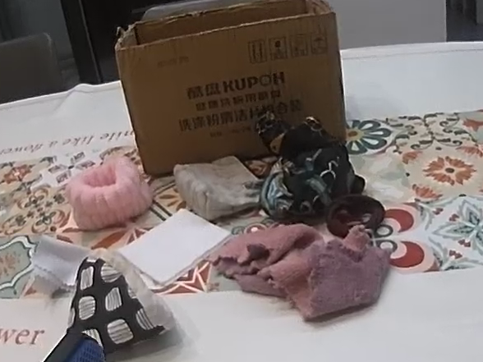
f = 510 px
<question>Is the breadth of the cardboard box at (200, 75) smaller than 30 cm?</question>
<answer>yes</answer>
<question>How far does the grey cloth at (223, 187) lie from the point of view of this shot? Answer in cm.</question>
<answer>49.0 cm</answer>
